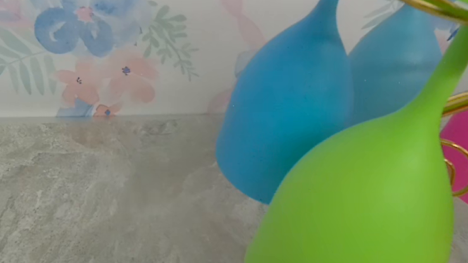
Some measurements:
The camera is 380 millimetres above the table.
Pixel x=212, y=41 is 102 millimetres above the table.
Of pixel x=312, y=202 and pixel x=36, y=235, pixel x=36, y=235 is lower.
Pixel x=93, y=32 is 110 millimetres above the table.
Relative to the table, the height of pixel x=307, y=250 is 233 millimetres.
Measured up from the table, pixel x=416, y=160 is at 283 millimetres.
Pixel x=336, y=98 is 254 millimetres above the table.
